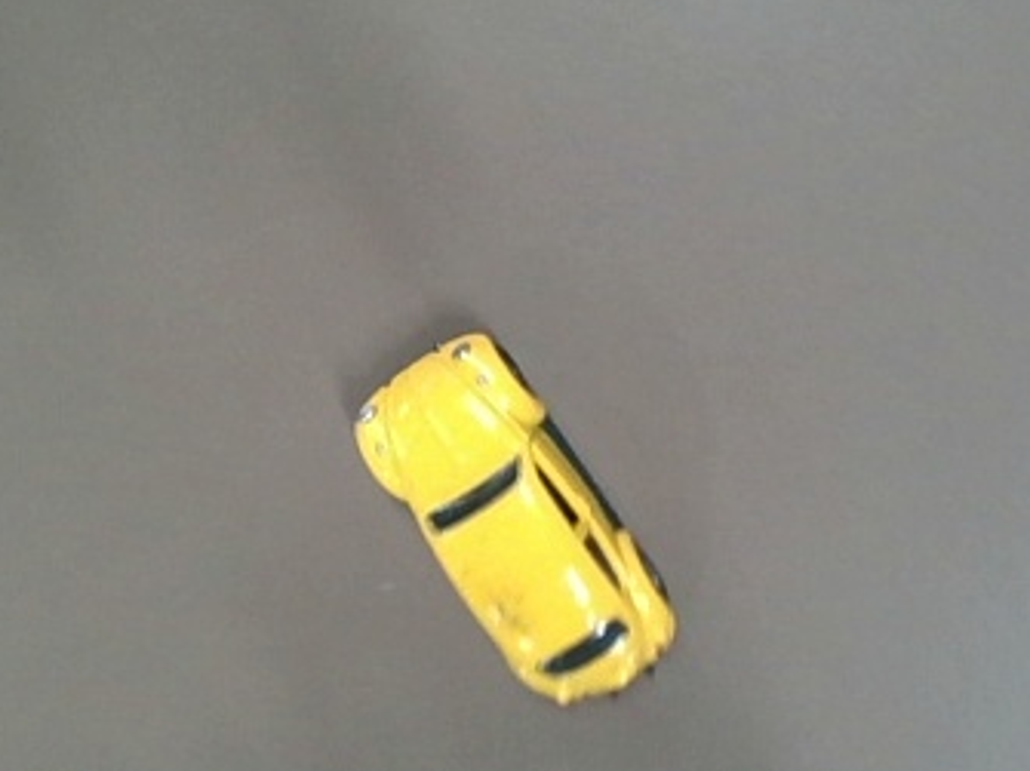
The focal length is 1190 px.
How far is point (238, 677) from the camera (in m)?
0.353
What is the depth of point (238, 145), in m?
0.330
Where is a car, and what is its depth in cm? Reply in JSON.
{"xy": [511, 517], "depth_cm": 30.2}
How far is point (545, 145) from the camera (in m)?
0.321
